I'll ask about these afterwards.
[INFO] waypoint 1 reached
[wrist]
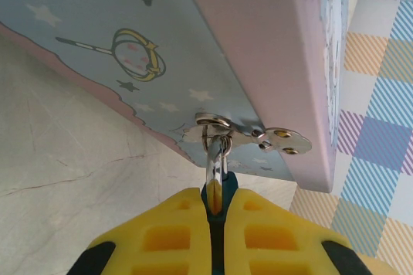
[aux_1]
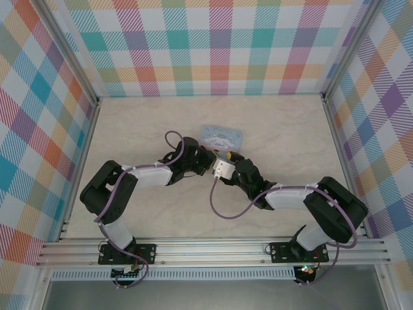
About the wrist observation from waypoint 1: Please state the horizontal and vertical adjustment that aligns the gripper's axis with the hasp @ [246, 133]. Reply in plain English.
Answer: 0.9 cm to the right and 1.9 cm up should do it.
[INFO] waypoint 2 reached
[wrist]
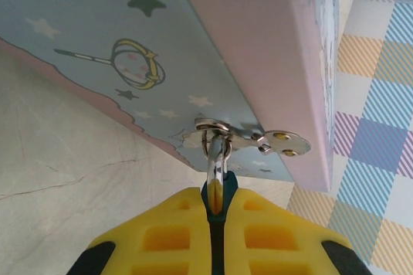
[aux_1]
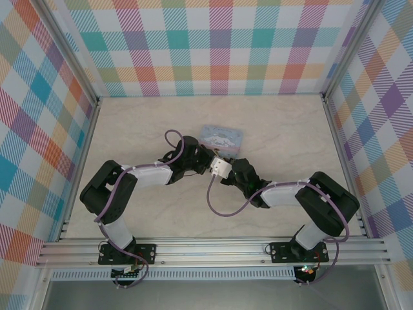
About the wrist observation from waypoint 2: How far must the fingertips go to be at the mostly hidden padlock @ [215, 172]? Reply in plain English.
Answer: The mostly hidden padlock @ [215, 172] is 1.4 cm away.
